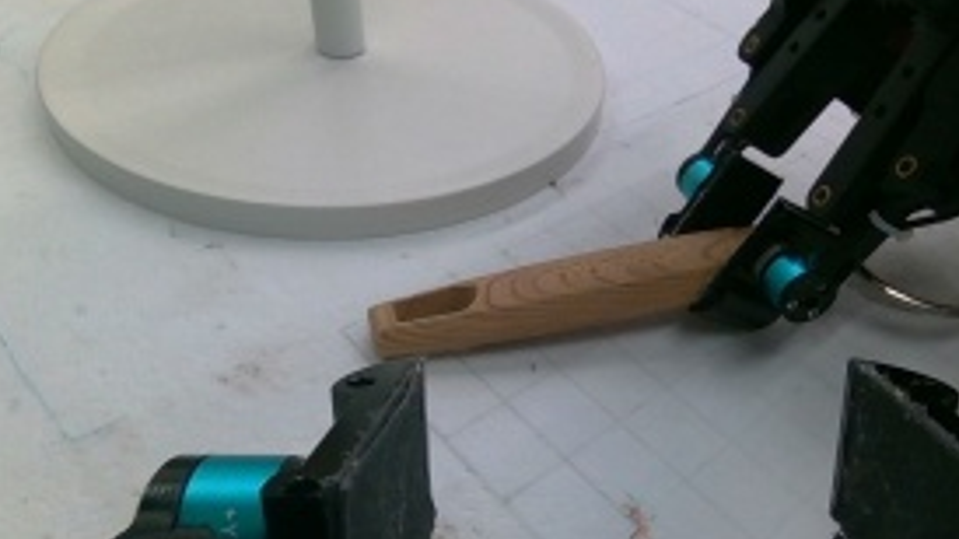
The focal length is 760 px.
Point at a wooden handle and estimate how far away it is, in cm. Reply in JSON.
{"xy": [635, 281], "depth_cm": 21.0}
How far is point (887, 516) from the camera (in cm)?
9.2
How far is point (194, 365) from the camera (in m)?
0.198
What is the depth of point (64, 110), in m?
0.250
